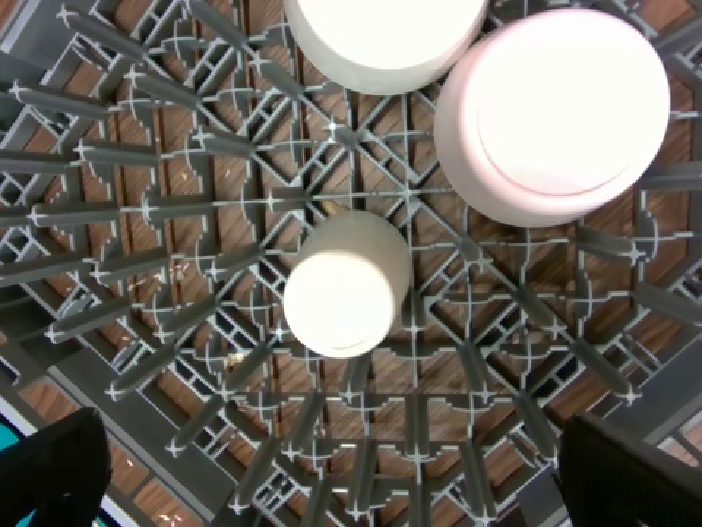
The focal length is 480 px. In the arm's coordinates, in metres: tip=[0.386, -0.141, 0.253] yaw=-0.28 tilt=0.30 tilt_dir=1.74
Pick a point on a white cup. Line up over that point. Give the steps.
White cup: pixel (556, 100)
Spot straight below the gripper: (372, 288)
Offset right in the image: about 0.084 m
Offset up in the image: about 0.091 m
Image right, in the arm's axes = (cos(yaw), sin(yaw)) = (cos(-0.28), sin(-0.28)) = (0.961, -0.276)
Image up, in the arm's axes = (-sin(yaw), cos(yaw)) = (0.276, 0.961)
Move = offset right * image right + offset up * image up = 0.084 * (0.961, -0.276) + 0.091 * (0.276, 0.961) = (0.106, 0.064) m
Target = tip + move = (0.386, -0.141) + (0.106, 0.064) = (0.492, -0.077) m
Length of the move = sqrt(0.106^2 + 0.064^2) = 0.124 m
Lined up already (within 0.02 m)? 0.124 >= 0.02, so no
